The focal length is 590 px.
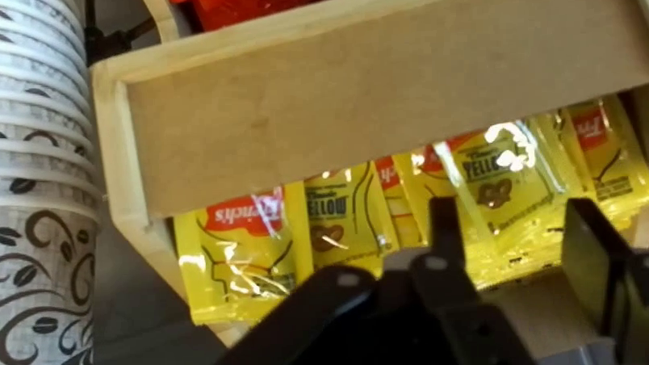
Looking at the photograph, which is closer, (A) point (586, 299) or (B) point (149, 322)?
(A) point (586, 299)

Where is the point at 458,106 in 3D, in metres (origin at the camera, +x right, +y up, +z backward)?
(0.038, 0.022, -0.164)

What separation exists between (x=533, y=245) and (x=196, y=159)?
0.400ft

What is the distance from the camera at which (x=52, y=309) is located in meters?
0.213

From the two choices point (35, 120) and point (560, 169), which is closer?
point (560, 169)

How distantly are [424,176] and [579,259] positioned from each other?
0.184 feet

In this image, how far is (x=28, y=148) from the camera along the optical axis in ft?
0.723

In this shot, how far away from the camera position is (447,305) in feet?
0.342

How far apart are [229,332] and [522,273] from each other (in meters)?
0.125

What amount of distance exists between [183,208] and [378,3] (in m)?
0.080

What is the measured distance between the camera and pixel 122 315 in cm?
41.5

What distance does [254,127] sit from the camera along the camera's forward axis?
0.173 meters

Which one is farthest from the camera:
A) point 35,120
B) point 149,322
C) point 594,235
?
point 149,322

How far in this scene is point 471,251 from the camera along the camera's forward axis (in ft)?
0.668

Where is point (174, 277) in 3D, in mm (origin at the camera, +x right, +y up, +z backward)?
(-44, -29, -187)

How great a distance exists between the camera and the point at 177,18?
0.834 feet

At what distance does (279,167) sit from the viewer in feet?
0.554

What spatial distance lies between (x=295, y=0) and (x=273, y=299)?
0.405ft

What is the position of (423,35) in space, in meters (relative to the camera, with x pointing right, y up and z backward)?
(0.029, 0.043, -0.170)

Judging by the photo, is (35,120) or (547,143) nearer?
(547,143)

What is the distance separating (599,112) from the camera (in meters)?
0.181

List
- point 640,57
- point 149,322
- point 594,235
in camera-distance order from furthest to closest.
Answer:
point 149,322 > point 640,57 > point 594,235

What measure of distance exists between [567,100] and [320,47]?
7.3 cm
